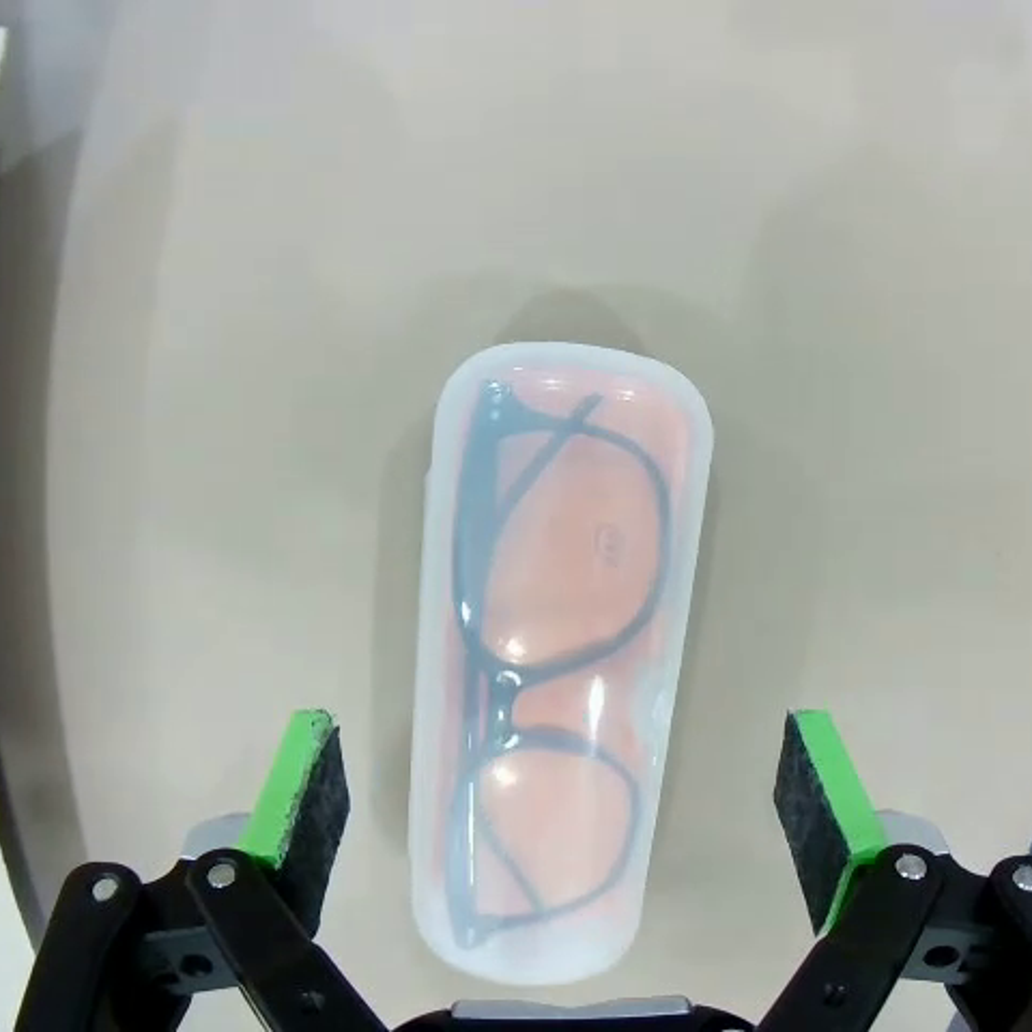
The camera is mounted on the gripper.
What's the minimum gripper opening that fits around the pink case in centimetres? -> Approx. 6.9 centimetres
